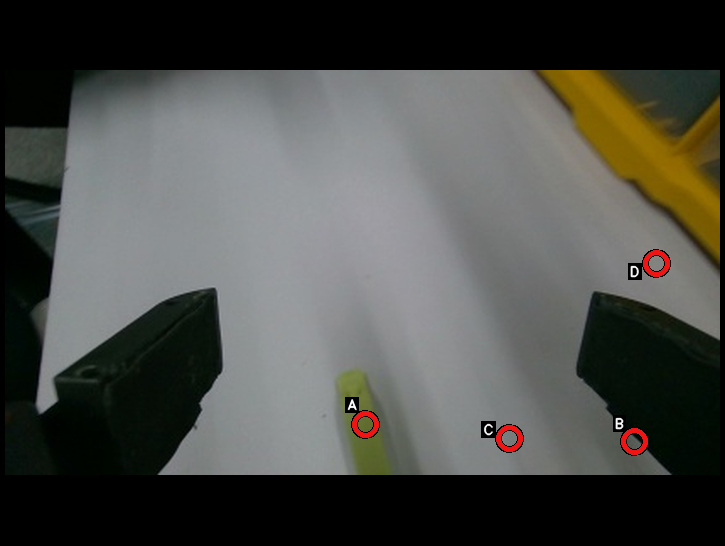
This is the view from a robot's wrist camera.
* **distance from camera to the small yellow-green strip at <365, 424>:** 15.4 centimeters
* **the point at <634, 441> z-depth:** 15.1 centimeters
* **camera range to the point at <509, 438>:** 15.5 centimeters
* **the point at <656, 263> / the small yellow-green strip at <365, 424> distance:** 17.0 centimeters
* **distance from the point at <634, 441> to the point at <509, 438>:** 5.1 centimeters
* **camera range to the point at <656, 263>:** 18.9 centimeters
